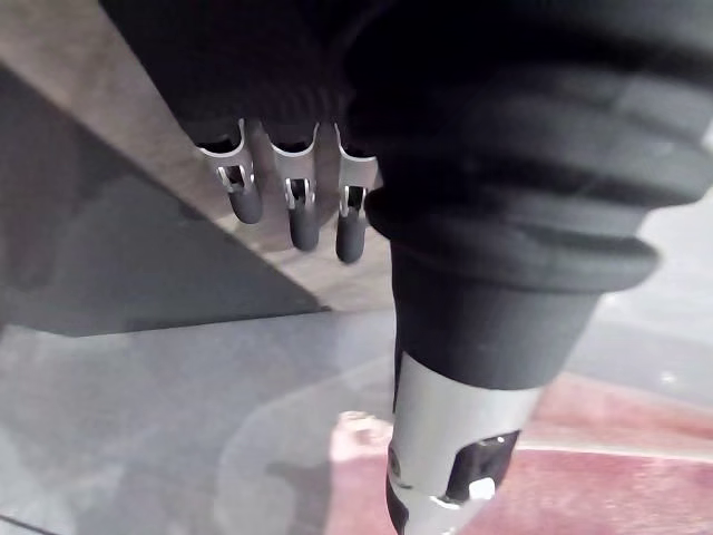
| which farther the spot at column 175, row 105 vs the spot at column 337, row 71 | The spot at column 175, row 105. |
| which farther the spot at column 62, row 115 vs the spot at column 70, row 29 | The spot at column 62, row 115. |
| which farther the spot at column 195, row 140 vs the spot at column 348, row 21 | The spot at column 195, row 140. |
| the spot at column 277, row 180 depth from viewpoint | 15.2 cm. |
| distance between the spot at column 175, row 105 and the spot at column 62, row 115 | 9.1 cm. |
